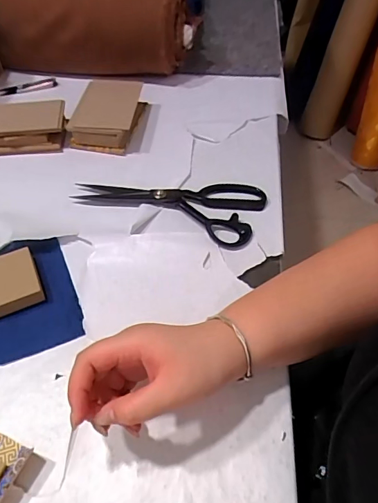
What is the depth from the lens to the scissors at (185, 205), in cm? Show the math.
Edge pixels: (76, 184), (250, 240)
Physical size across the view ≈ 23.5 cm
Apparent size = √((250 − 76)² + (240 − 184)²) = 183 px
Focal length ≈ 420 px
Depth = focal length × physical size / apparent size = 420 × 23.5 / 183 = 53.9 cm
